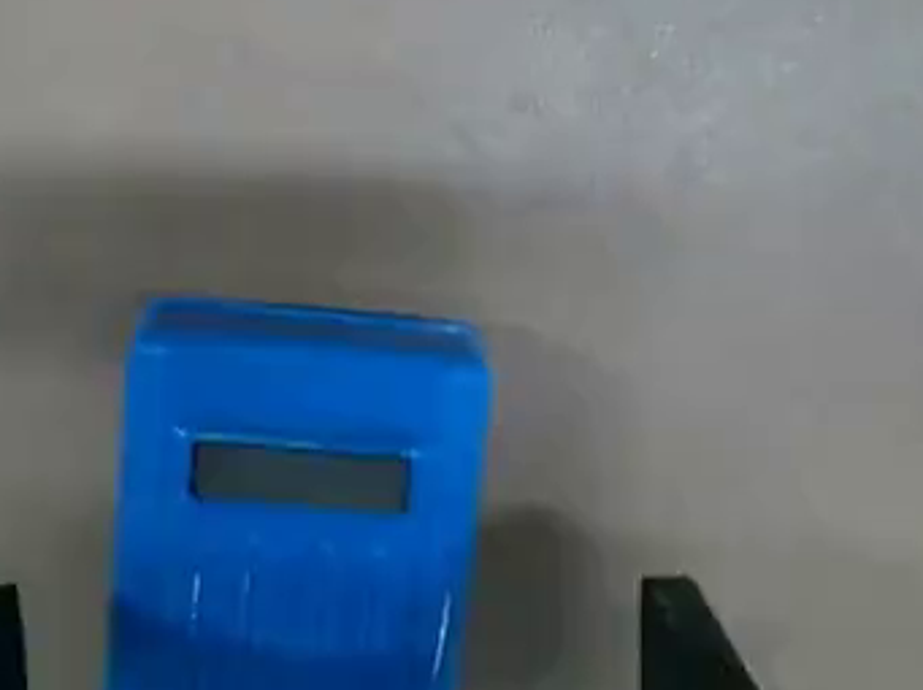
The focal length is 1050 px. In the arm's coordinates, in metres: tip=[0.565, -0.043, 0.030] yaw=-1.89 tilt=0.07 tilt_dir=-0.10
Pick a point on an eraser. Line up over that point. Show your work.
Eraser: pixel (293, 585)
Going straight down, the gripper lands at: (341, 588)
Offset right in the image ≈ -0.007 m
Offset up in the image ≈ 0.004 m
Image right, in the arm's axes = (cos(yaw), sin(yaw)) = (cos(-1.89), sin(-1.89)) = (-0.314, -0.949)
Image up, in the arm's axes = (-sin(yaw), cos(yaw)) = (0.949, -0.314)
Move = offset right · image right + offset up · image up = -0.007 · (-0.314, -0.949) + 0.004 · (0.949, -0.314) = (0.006, 0.005) m
Target = tip + move = (0.565, -0.043) + (0.006, 0.005) = (0.571, -0.038) m
Distance to move = √(0.006² + 0.005²) = 0.008 m
Lined up before moving (within 0.02 m)? 0.008 < 0.02, so yes
